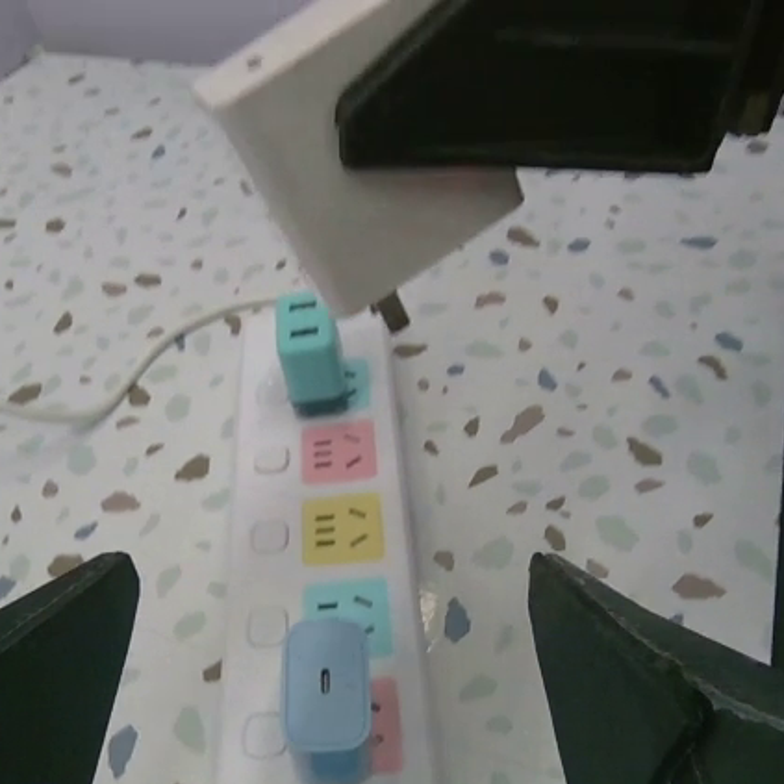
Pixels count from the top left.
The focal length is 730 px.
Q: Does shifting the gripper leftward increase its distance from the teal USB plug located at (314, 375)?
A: Nope.
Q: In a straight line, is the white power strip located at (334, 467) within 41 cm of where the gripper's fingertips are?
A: Yep.
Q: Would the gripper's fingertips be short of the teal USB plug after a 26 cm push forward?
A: Nope.
